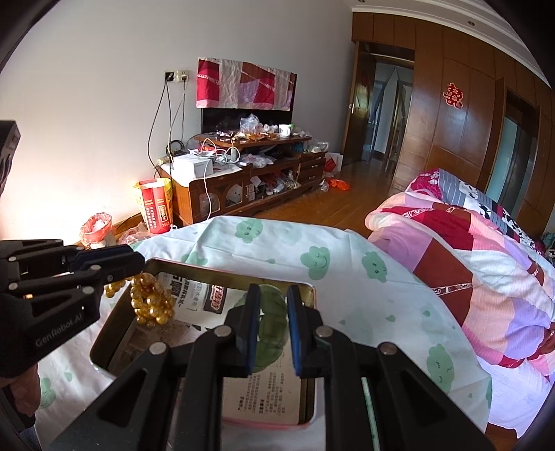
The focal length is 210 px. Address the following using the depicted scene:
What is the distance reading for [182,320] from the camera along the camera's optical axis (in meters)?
0.211

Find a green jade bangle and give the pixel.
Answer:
(272, 328)

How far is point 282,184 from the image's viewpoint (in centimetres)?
169.1

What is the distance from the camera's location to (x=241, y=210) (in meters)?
1.430

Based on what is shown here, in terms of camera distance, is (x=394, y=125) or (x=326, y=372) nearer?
(x=326, y=372)

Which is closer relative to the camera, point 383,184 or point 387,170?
point 383,184

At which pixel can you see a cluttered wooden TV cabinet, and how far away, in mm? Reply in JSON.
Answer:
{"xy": [243, 187], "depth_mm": 1374}

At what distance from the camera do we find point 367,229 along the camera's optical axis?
159.3 cm

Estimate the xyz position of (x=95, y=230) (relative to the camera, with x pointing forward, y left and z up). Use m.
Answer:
(0.920, 1.013, 0.036)

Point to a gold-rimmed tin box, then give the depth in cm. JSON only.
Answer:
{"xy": [310, 295], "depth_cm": 21.6}

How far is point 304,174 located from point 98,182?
1622mm

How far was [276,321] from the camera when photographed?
0.115 m

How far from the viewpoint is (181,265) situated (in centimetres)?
22.7

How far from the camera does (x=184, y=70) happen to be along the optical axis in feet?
3.287

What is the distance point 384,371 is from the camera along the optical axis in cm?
5.4

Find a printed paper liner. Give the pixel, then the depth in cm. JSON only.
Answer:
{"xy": [264, 392], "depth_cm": 15.7}

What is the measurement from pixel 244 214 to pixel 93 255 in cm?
138.4

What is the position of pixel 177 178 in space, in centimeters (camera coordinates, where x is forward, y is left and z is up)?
(111.5, 53.8, 33.7)

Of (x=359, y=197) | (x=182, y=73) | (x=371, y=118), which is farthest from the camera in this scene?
(x=371, y=118)

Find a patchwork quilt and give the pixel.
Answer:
(486,250)

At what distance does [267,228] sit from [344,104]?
2.966 meters

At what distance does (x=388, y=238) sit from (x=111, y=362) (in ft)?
2.021
